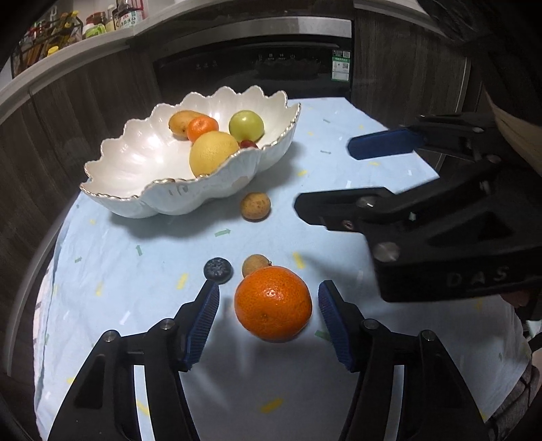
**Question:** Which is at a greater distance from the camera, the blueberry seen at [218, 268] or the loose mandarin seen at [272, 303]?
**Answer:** The blueberry.

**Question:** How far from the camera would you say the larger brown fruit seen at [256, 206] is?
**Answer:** About 7.0 inches.

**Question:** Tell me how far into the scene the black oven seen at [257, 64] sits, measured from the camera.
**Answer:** About 16.1 inches.

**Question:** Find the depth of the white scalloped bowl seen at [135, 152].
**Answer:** About 10.2 inches.

